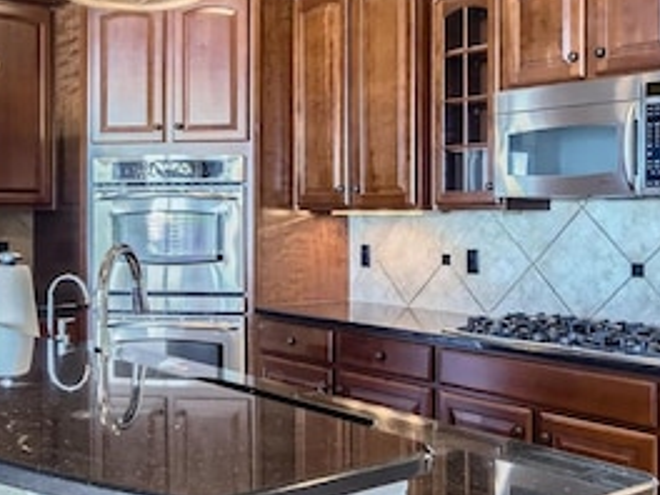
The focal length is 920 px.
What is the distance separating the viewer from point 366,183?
4.20 m

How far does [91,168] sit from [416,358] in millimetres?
1890

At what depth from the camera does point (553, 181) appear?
347 cm

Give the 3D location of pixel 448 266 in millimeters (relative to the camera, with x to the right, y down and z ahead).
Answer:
(543, 84, 4343)

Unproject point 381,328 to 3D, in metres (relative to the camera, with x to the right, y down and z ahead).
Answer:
(0.20, 0.33, 3.76)

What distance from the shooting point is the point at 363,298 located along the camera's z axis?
477 centimetres

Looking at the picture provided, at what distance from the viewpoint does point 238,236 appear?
4346 mm

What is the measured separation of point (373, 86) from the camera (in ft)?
13.6

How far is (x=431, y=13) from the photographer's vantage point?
396 cm

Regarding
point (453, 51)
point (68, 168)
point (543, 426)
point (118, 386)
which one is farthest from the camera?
point (68, 168)

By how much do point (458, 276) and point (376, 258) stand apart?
541 millimetres

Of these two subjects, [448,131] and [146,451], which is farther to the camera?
[448,131]

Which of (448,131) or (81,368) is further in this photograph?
(448,131)

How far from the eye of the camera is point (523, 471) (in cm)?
170

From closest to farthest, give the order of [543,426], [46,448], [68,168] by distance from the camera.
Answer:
[46,448]
[543,426]
[68,168]

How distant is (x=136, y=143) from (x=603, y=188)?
7.28ft

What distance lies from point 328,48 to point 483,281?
1.30m

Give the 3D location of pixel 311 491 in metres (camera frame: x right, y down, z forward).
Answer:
(-0.02, 0.27, 1.04)

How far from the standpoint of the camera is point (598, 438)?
9.97 feet

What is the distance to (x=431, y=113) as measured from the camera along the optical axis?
13.1 ft

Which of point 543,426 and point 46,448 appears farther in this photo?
point 543,426

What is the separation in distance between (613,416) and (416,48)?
177 cm

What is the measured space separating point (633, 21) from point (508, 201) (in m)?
0.83
